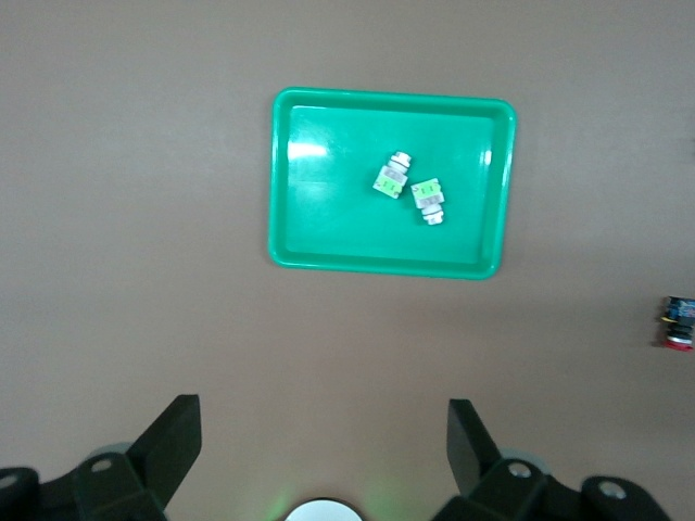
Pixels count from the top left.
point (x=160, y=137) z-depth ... 24in
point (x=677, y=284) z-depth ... 25in
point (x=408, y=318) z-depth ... 26in
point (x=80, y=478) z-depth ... 4in
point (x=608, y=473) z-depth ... 27in
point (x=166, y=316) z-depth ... 26in
